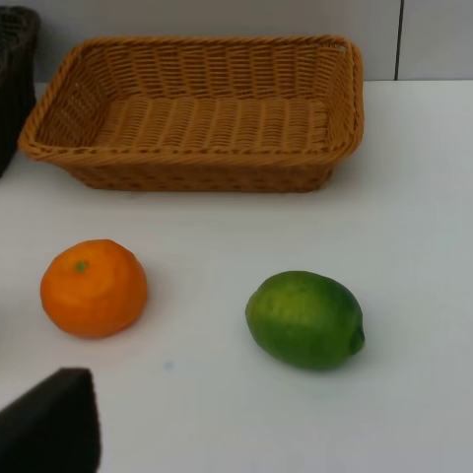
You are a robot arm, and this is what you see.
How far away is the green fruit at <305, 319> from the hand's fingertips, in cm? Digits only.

26.6

